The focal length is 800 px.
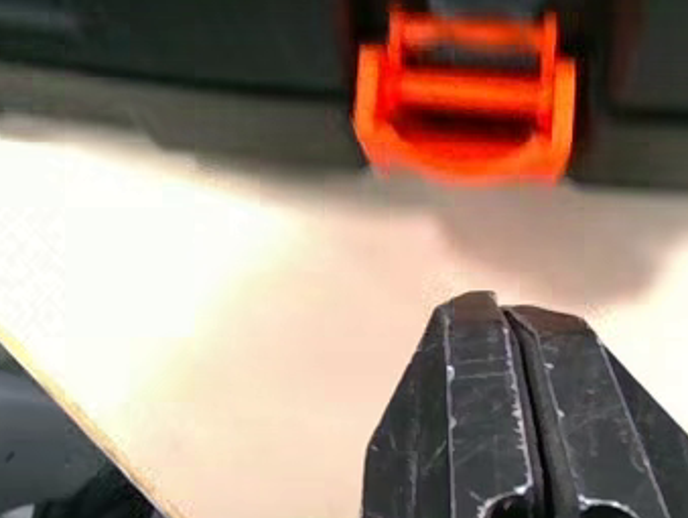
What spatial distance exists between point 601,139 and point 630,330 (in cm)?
3.3

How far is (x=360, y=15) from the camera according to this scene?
11.5 cm

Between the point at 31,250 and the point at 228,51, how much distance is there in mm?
59

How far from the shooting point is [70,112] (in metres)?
0.157

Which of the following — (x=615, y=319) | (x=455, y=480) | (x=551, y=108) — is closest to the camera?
(x=455, y=480)

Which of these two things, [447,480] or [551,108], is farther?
[551,108]

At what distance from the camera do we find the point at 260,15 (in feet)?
0.372

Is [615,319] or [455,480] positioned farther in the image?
[615,319]

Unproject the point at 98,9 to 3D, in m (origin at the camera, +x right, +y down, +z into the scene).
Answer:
(-0.034, -0.035, 0.120)

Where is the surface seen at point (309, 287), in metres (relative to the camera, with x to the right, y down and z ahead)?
(-0.005, 0.005, 0.144)

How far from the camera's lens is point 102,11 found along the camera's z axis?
12.0 cm

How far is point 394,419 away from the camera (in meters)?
0.073

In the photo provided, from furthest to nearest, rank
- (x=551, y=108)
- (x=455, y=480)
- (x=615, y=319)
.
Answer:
(x=615, y=319) → (x=551, y=108) → (x=455, y=480)

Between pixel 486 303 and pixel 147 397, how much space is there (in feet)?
0.237

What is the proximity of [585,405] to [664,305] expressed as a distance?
0.235 feet

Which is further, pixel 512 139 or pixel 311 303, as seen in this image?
pixel 311 303

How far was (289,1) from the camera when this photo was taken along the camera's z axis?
0.110 metres

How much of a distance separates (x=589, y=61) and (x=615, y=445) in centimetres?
6.9

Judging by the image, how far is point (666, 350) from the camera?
128mm

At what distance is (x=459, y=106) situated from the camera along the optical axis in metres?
0.111

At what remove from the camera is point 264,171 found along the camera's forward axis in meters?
0.154

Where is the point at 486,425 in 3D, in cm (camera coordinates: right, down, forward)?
(1.2, 1.4, 6.7)
